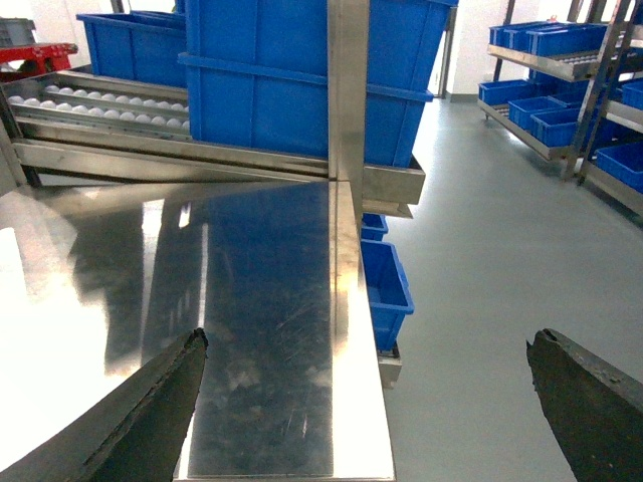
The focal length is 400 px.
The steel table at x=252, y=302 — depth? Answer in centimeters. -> It's about 44.6cm away.
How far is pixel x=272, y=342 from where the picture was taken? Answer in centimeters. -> Maybe 39.0cm.
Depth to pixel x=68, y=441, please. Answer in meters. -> Around 0.067m.
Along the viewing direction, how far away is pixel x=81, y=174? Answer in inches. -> Approximately 30.3in.
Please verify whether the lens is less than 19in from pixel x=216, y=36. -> no
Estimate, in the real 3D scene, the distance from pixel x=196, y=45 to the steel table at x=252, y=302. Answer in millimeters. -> That's roughly 537mm.
